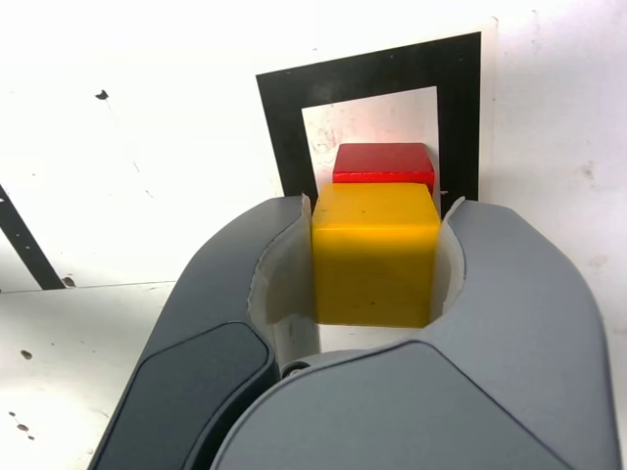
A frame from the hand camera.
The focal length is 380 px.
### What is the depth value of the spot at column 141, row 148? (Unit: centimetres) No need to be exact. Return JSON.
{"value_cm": 20}

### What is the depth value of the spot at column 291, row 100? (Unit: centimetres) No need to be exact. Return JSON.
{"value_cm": 18}

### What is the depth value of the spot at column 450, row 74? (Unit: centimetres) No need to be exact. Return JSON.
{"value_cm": 17}

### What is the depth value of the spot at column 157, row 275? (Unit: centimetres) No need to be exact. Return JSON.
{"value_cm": 25}

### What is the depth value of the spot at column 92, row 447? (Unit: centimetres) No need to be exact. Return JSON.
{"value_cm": 37}

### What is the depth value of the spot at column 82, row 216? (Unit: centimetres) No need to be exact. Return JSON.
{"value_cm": 23}

